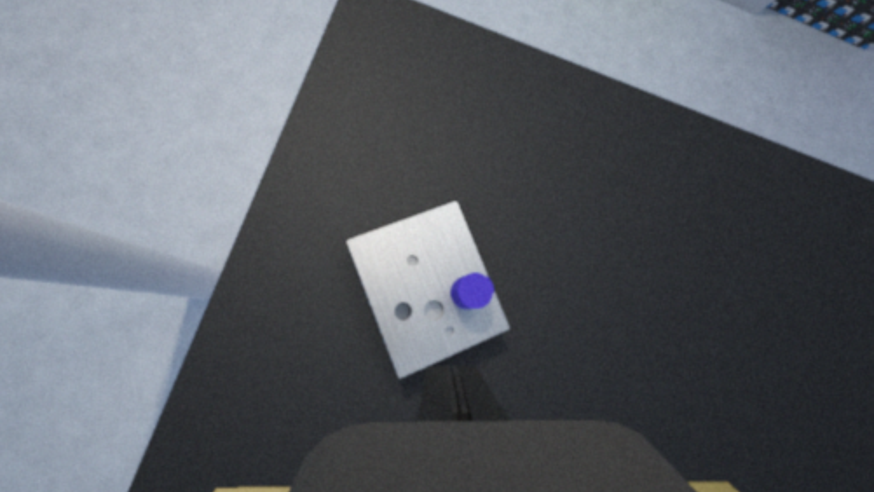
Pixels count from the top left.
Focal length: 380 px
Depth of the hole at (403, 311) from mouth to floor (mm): 30
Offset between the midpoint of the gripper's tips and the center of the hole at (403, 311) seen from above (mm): 24
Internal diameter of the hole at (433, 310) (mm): 19
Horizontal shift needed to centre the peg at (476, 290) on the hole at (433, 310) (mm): 34
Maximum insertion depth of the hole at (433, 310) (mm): 12
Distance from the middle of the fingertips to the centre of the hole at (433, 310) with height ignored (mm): 39
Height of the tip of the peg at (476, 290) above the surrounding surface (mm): 31
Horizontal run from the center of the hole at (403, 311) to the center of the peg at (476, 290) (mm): 59
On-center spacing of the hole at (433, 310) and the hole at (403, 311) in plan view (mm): 27
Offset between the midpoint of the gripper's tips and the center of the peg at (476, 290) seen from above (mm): 72
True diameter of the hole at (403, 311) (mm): 16
